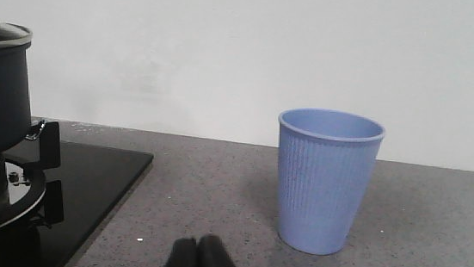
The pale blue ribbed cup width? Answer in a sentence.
That'd be about 3 in.
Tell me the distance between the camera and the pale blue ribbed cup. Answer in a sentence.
The depth is 12 in.
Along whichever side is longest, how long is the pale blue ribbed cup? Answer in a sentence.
I'd say 5 in.
